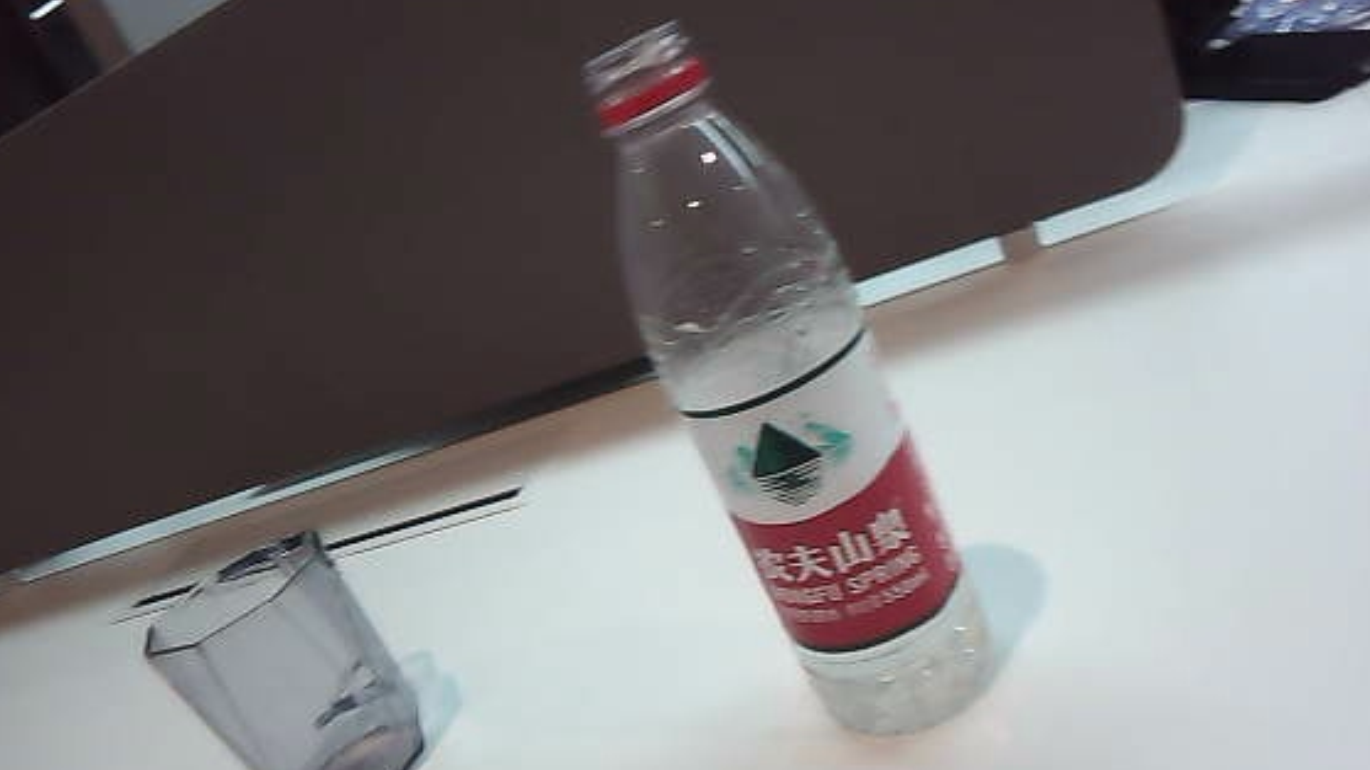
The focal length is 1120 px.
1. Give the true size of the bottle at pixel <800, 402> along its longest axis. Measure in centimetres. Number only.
22.7
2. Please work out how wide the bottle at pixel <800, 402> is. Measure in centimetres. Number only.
5.9
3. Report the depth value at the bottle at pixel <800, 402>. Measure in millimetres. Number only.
313
